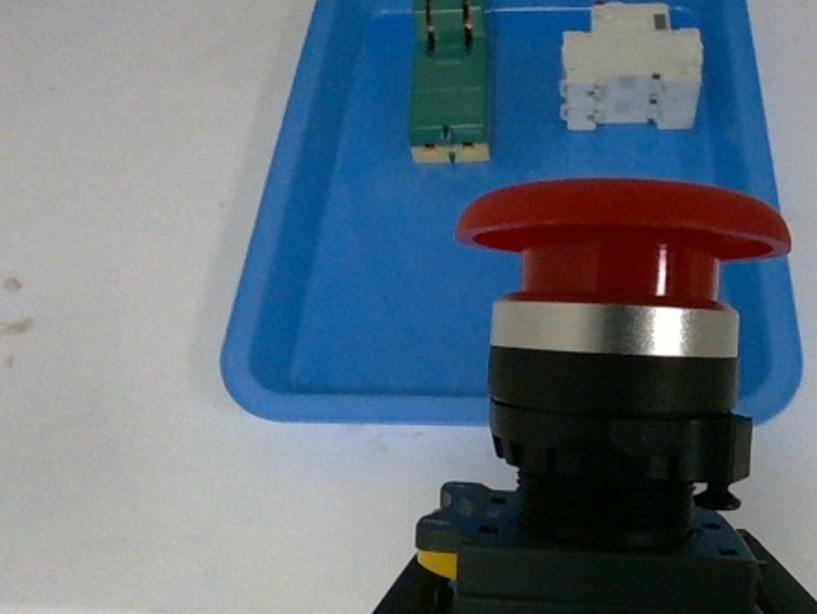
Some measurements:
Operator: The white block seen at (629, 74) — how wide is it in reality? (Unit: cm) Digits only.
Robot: 7.7
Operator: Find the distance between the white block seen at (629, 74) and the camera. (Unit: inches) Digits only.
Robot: 16.1
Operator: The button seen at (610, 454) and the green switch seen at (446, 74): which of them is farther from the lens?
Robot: green switch
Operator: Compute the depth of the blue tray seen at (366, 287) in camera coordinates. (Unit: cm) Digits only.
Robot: 39.7
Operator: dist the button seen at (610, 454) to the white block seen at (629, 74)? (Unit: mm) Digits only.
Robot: 378
